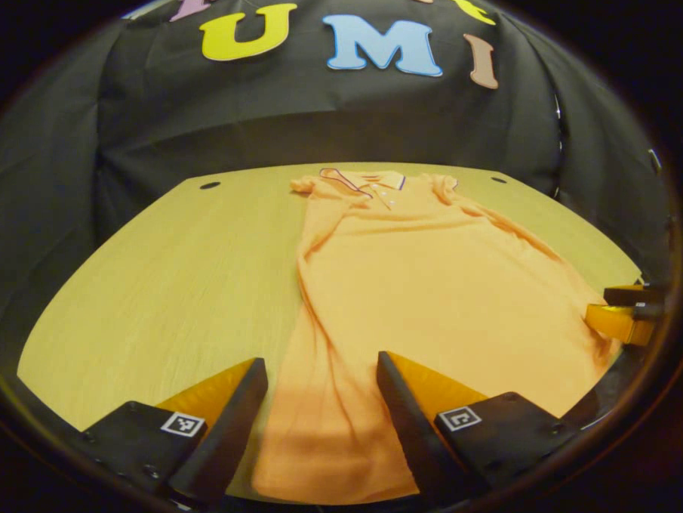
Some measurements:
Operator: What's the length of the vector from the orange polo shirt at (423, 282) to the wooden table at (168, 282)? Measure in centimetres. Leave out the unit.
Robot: 29.2
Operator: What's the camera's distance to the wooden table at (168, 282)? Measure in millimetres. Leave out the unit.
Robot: 233
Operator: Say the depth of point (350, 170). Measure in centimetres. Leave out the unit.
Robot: 68.6
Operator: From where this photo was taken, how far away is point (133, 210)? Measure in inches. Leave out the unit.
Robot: 29.1
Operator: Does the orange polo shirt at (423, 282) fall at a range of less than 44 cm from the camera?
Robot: Yes.
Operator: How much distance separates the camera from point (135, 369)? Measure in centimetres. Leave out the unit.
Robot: 12.8
